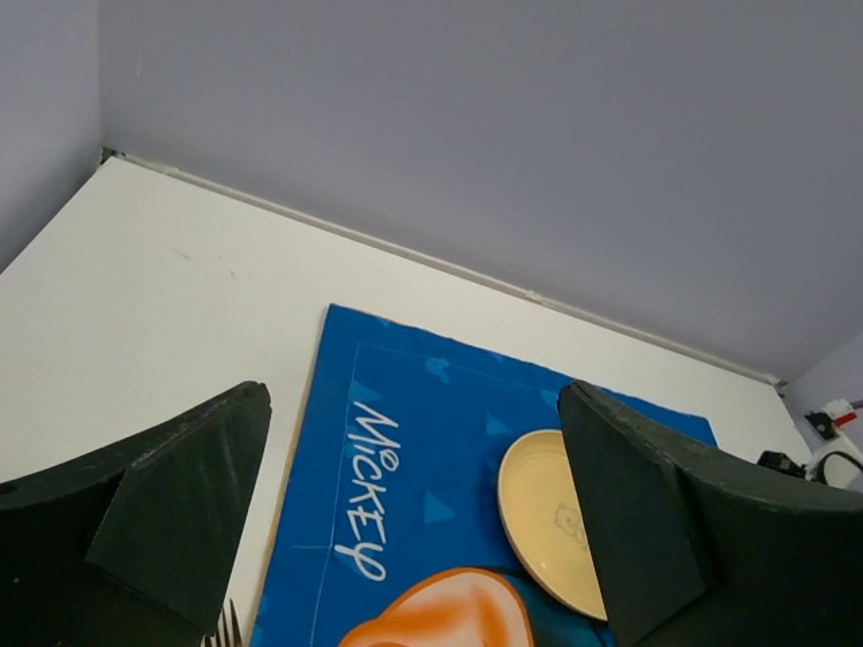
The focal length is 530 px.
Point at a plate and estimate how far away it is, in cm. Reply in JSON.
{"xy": [537, 502], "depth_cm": 53.6}
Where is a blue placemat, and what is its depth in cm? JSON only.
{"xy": [394, 553], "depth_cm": 44.2}
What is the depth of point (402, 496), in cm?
48.1
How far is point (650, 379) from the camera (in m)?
0.79
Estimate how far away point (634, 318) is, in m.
0.86
